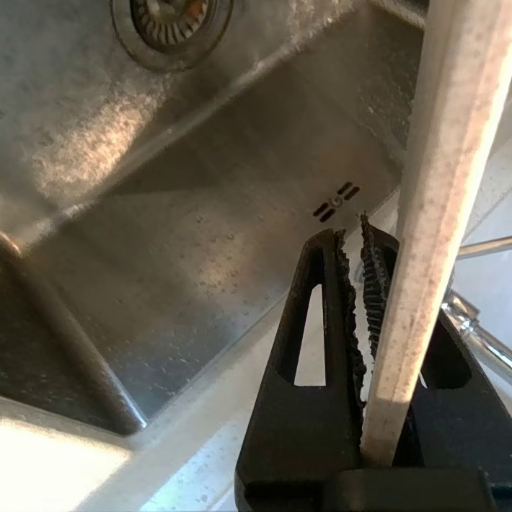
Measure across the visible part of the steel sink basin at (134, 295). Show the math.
Physical span: about 29.5 cm
Edges: (134, 62), (134, 430)
Apparent span = 430 - 62 = 368 px
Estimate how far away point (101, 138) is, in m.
0.399
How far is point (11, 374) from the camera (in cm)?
24.6
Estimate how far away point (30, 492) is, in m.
0.252
